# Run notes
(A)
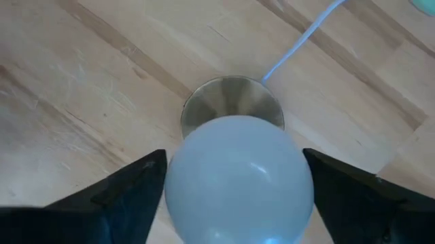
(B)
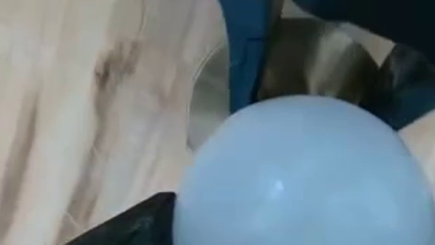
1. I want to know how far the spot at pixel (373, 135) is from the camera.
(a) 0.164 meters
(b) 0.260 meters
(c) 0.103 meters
c
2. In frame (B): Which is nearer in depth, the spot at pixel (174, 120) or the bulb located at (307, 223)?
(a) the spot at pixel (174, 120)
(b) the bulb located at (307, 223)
b
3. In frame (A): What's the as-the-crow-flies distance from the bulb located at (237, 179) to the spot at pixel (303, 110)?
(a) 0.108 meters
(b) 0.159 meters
b
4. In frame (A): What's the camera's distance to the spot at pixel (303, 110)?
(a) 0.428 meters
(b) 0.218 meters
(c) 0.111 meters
b
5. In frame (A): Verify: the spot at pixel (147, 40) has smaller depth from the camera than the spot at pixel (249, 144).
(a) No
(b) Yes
a
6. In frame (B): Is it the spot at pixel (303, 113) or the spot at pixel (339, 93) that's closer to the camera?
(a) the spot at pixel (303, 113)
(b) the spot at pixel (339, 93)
a
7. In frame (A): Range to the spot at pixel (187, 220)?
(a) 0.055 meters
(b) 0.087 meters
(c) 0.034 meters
b
